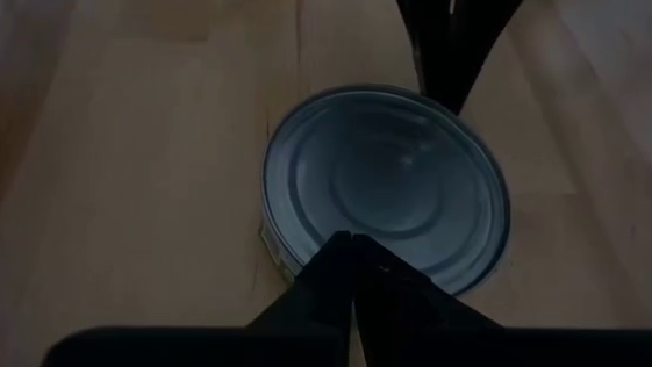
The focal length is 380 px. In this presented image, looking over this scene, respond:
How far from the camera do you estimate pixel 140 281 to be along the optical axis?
0.406ft

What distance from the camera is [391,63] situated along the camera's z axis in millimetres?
193

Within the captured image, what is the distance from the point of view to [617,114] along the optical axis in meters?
0.201

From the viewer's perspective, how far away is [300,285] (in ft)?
0.239

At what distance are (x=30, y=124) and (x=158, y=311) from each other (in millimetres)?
94

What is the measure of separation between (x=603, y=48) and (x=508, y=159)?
0.123 m

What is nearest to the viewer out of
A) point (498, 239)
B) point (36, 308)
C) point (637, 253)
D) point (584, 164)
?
point (36, 308)

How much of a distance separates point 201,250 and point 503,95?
0.164 m

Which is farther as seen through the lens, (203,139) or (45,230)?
(203,139)

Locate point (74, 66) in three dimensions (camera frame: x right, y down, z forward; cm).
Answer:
(-11.0, -5.1, 16.3)

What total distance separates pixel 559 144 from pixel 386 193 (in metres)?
0.103

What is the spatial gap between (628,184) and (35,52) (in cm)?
27.7

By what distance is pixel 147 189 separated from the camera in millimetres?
140

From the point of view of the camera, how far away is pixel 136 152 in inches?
5.78

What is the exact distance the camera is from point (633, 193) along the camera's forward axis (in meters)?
0.175

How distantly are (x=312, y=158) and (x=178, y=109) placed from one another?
65 millimetres

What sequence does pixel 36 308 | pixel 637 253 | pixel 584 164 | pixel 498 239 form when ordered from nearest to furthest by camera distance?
pixel 36 308
pixel 498 239
pixel 637 253
pixel 584 164

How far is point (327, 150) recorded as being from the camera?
14.2 centimetres

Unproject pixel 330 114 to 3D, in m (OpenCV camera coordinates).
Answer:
(0.002, -0.027, 0.147)

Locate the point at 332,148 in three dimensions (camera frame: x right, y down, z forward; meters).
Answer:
(0.003, -0.013, 0.143)

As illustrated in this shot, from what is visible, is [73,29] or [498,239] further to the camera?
[73,29]

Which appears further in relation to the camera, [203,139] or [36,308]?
[203,139]

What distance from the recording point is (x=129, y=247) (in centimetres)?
12.8
